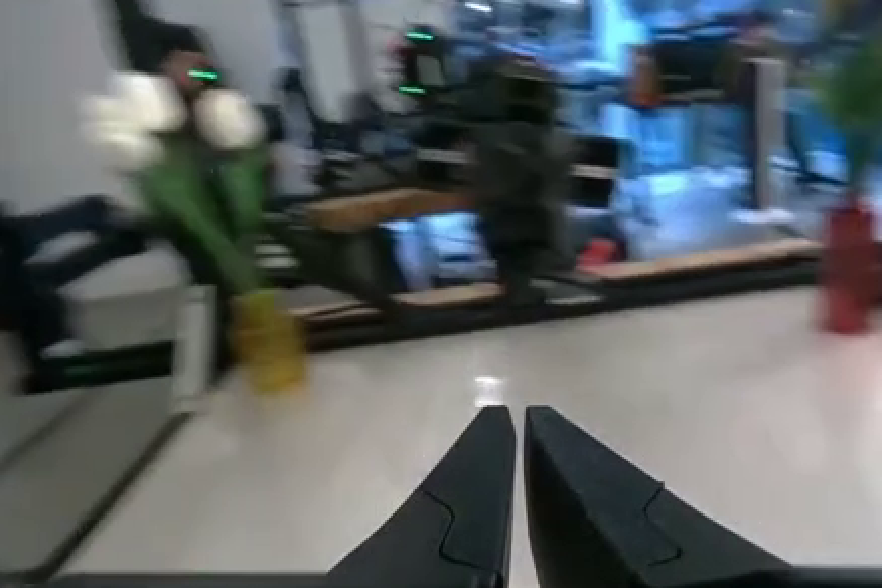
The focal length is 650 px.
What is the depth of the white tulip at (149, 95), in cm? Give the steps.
Real span: about 5.8 cm
Edge pixels: (149, 75), (149, 131)
Apparent span = 131 - 75 = 56 px
Distance = focal length * real span / apparent span = 650 * 5.8 / 56 = 67.3 cm
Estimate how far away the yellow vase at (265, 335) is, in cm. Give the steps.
Real span: about 11.0 cm
Edge pixels: (255, 292), (280, 391)
Apparent span = sqrt((280 - 255)^2 + (391 - 292)^2) = 102 px
Distance = focal length * real span / apparent span = 650 * 11.0 / 102 = 70.1 cm
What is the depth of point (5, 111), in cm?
321.3
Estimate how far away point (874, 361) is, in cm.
61.3
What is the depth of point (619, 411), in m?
0.602
